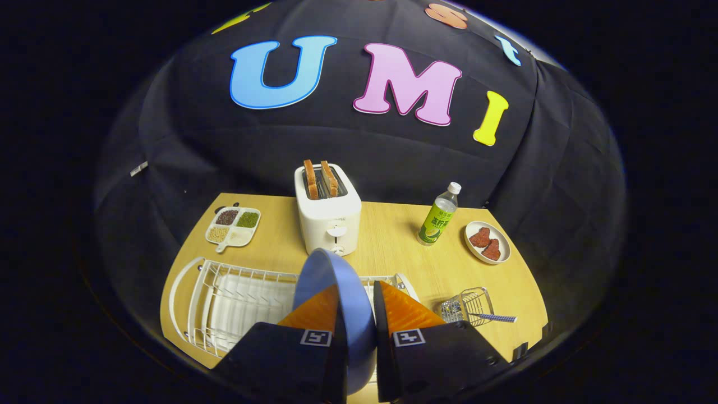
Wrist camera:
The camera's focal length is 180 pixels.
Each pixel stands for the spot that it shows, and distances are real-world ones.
- the spot at pixel column 316, row 237 ↔ the spot at pixel column 356, row 341 distance: 29 cm
- closer to camera (the spot at pixel column 289, row 298 vs the spot at pixel column 444, row 232): the spot at pixel column 289, row 298
- the spot at pixel column 235, row 155 depth value: 47 cm
